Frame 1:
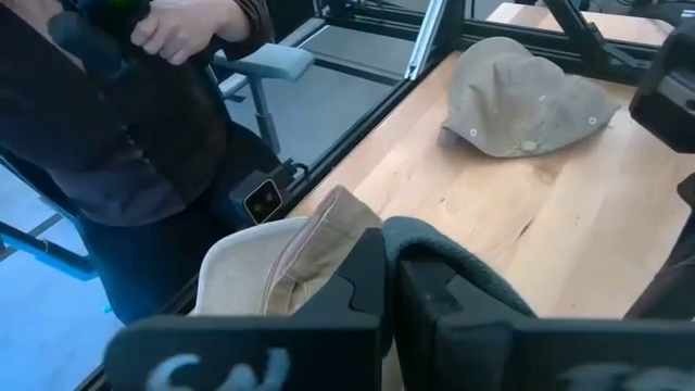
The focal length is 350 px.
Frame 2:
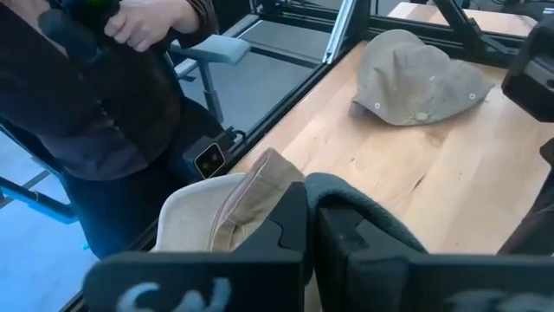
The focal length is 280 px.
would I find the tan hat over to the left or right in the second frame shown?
right
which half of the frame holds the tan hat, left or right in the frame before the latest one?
right
